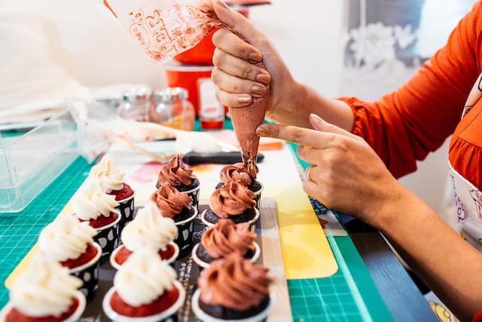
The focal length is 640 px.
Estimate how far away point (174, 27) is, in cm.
58.2
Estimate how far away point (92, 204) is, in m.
0.532
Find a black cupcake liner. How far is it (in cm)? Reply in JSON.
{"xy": [89, 276], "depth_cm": 47.2}
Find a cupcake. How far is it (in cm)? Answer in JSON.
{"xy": [73, 249], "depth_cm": 47.2}
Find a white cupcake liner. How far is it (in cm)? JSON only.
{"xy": [167, 261], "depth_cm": 47.7}
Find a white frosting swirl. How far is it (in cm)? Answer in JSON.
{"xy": [44, 289], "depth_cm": 42.0}
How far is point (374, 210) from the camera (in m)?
0.555
